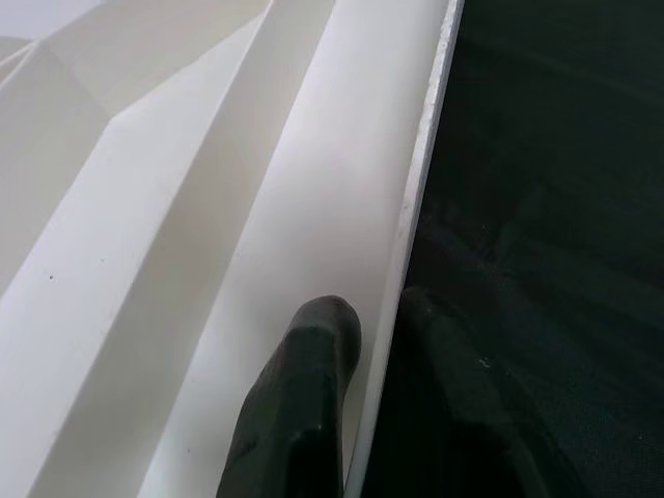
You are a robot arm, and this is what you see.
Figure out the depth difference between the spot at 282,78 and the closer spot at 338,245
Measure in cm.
3 centimetres
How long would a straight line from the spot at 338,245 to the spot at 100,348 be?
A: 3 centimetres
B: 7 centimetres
B
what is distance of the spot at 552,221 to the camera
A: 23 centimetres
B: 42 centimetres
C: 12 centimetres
C
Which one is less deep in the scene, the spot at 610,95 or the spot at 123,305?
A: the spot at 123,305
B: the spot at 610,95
A
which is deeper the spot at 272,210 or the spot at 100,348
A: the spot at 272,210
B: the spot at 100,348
A
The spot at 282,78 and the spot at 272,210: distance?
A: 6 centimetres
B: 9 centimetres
A
